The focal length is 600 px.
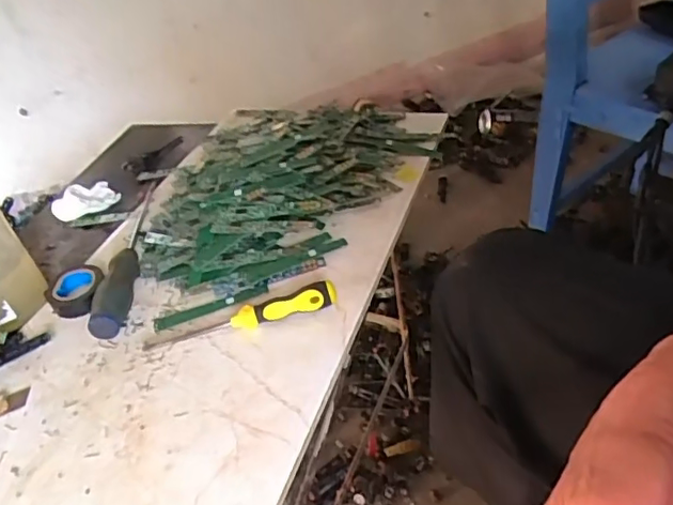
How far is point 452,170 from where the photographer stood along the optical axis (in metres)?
1.203

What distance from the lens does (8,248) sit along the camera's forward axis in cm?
51.8

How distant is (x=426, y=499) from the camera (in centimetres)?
79.7

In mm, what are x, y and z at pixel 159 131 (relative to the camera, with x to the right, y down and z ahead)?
(-239, -164, 812)

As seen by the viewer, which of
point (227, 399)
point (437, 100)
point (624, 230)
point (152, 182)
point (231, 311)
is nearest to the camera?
point (227, 399)

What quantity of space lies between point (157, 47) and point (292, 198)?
841mm

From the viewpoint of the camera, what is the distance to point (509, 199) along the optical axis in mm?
1150

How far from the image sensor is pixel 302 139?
24.45 inches

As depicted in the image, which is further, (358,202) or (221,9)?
(221,9)

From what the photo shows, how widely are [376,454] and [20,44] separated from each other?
1.024 m

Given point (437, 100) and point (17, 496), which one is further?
point (437, 100)

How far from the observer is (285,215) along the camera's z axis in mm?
557

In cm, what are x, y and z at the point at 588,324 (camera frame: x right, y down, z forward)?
(16.0, 4.6, 38.0)

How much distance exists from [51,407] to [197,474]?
142 mm

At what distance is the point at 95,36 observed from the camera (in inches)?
47.85

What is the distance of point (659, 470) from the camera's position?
27.3 cm

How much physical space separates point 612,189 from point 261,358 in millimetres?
849

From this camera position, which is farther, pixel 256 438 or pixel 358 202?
pixel 358 202

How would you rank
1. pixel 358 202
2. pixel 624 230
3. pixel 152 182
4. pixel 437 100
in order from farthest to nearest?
pixel 437 100 → pixel 624 230 → pixel 152 182 → pixel 358 202

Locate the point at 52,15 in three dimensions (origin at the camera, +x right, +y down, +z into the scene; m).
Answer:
(-0.556, -0.464, 1.177)

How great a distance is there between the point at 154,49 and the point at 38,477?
1030 mm

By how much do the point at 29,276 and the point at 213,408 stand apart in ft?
0.760

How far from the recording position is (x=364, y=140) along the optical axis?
2.096 feet
